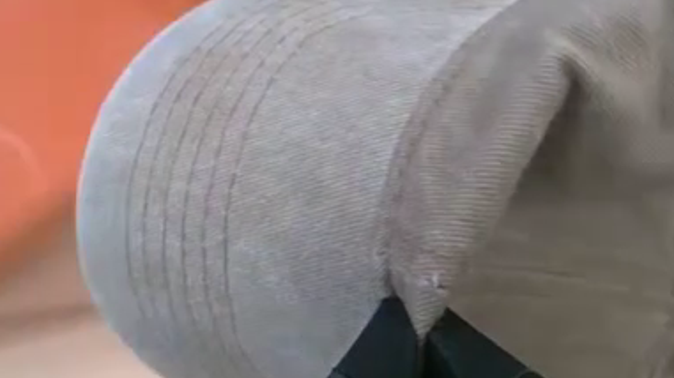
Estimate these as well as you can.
How far does the spot at pixel [611, 30] lie from the point of view of this shot (mm)? No need to be exact. -> about 111 millimetres
Compute the depth of the spot at pixel [551, 6] in camera coordinates. Answer in mm. No need to be exact. -> about 114 millimetres
How far would I have to move to get from the spot at pixel [444, 249] to the spot at pixel [611, 30] in a straight line (mm)? No need to be exact. -> about 57 millimetres
camera to the spot at pixel [444, 249] distance pls
Answer in mm. No need to be exact. -> about 95 millimetres
Give the depth of the spot at pixel [170, 151] relative to the camera. Answer in mm. No need to be exact. -> about 134 millimetres
